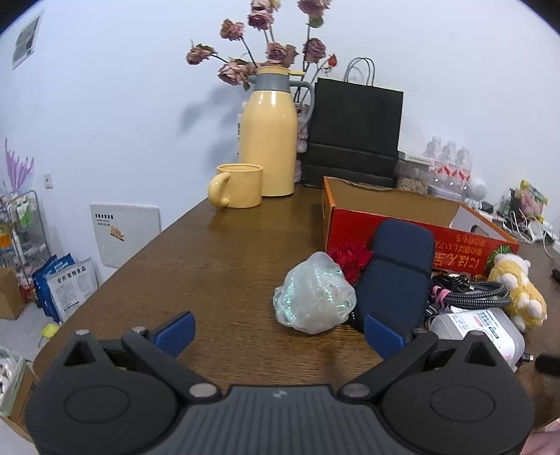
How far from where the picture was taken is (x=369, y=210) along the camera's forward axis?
51.9cm

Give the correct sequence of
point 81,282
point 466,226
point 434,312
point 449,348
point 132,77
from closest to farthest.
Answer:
point 449,348
point 434,312
point 466,226
point 132,77
point 81,282

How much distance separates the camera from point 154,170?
2.860 feet

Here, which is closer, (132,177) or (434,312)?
(434,312)

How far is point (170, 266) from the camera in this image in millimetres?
298

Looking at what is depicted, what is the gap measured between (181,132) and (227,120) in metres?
0.175

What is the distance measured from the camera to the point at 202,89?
2.380 feet

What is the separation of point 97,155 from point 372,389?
1.238 metres

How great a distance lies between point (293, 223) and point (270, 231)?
0.185 feet

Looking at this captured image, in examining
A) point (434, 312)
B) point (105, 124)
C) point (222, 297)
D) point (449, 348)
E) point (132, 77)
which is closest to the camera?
point (449, 348)

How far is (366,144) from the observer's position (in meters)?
0.649

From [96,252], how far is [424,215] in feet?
4.554

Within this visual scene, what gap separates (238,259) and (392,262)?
0.186 metres

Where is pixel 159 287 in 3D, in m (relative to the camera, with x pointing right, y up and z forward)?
(-0.131, -0.038, 0.258)

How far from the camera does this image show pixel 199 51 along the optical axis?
0.516 meters

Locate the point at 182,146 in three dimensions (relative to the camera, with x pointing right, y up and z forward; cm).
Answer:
(-34.7, 37.7, 82.0)

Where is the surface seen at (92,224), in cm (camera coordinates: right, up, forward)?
(-91.4, 13.9, 102.0)

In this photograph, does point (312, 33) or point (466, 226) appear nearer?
point (466, 226)

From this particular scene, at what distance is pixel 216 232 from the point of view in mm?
395

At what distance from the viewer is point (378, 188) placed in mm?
495

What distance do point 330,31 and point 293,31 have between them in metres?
0.119

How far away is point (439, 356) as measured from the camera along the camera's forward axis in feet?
0.261

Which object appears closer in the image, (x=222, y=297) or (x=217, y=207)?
(x=222, y=297)
